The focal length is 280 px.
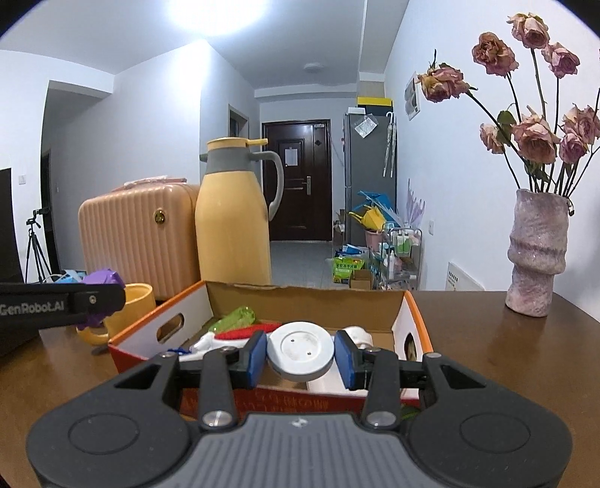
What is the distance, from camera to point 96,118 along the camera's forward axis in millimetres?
2438

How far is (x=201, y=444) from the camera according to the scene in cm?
4.6

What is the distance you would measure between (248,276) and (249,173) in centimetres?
18.4

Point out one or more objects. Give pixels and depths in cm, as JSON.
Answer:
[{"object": "cardboard box", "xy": [307, 300], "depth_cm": 41.9}, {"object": "white disc", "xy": [300, 351], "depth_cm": 13.8}]

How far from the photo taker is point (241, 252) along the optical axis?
0.478 meters

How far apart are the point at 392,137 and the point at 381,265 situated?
4.749 ft

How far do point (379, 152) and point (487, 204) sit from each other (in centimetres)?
200.5

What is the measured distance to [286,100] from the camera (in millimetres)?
4077

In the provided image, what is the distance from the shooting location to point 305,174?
4.405 m

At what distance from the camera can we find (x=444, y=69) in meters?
0.265

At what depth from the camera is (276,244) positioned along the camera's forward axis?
4.782 meters

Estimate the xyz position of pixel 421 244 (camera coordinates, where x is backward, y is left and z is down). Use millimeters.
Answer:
(-1914, -887, -201)

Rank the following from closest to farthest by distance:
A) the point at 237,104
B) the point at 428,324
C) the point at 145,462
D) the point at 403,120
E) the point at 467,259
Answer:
the point at 145,462
the point at 428,324
the point at 467,259
the point at 403,120
the point at 237,104

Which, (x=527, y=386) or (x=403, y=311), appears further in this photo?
(x=403, y=311)

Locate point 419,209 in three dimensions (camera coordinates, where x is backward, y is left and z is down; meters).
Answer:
(-1.949, -0.900, -0.468)

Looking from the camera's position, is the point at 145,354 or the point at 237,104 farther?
the point at 237,104

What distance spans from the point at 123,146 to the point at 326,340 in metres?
3.460

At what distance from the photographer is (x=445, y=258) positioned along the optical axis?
1463 mm
